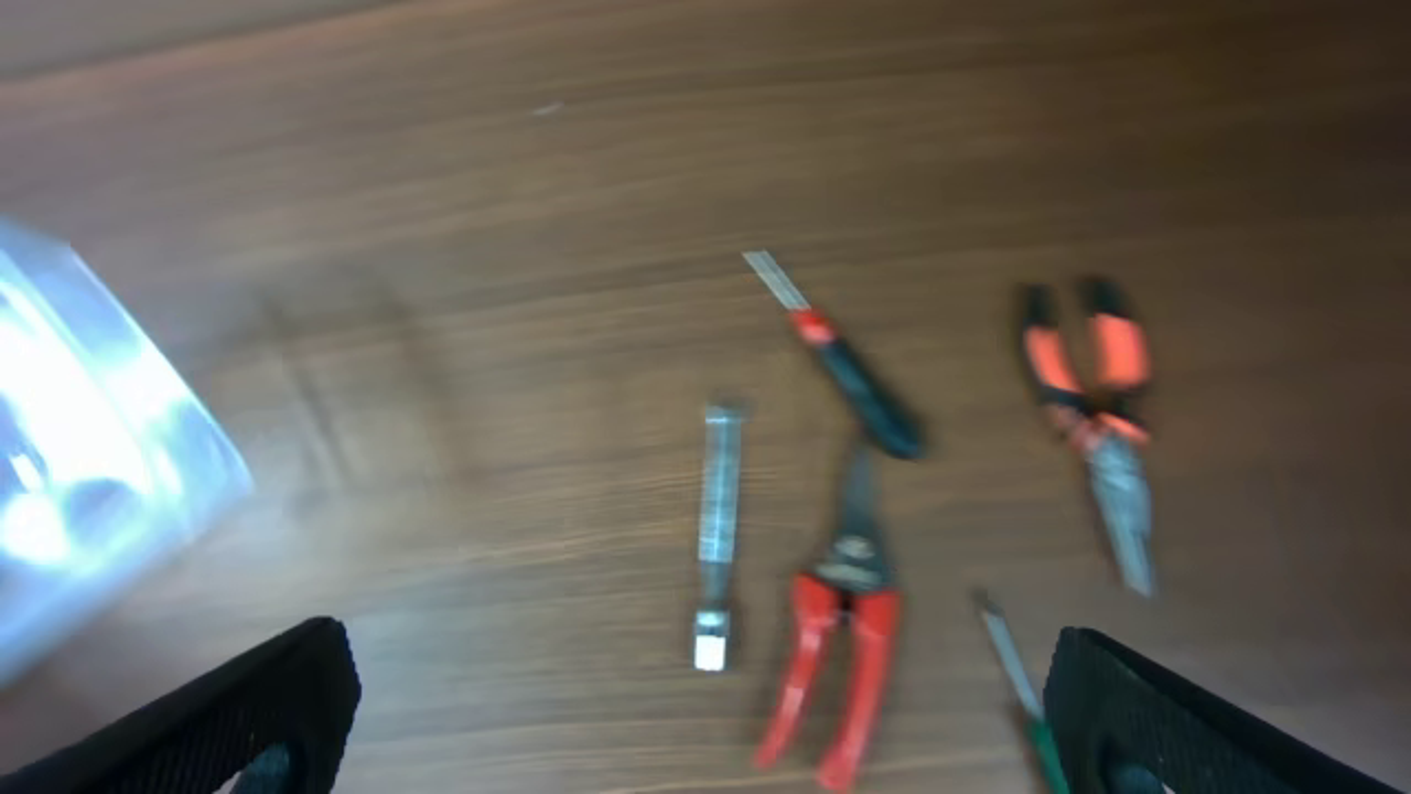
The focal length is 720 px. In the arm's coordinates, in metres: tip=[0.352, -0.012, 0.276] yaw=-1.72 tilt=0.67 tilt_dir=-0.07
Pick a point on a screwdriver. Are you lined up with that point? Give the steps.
Screwdriver: at (889, 422)
Where the gripper would land if lowered vertically: (731, 591)
Error right in the picture: about 0.083 m
Error up in the picture: about 0.087 m
Picture right, in the arm's axes = (cos(yaw), sin(yaw)) = (cos(-1.72), sin(-1.72)) = (-0.149, -0.989)
Picture up, in the arm's axes = (-sin(yaw), cos(yaw)) = (0.989, -0.149)
Move = error right * picture right + error up * picture up = 0.083 * (-0.149, -0.989) + 0.087 * (0.989, -0.149) = (0.074, -0.095) m
New position = tip + move = (0.352, -0.012) + (0.074, -0.095) = (0.426, -0.107) m
Length of the move = sqrt(0.074^2 + (-0.095)^2) = 0.120 m
Lined up (within 0.02 m)? 0.120 >= 0.02, so no
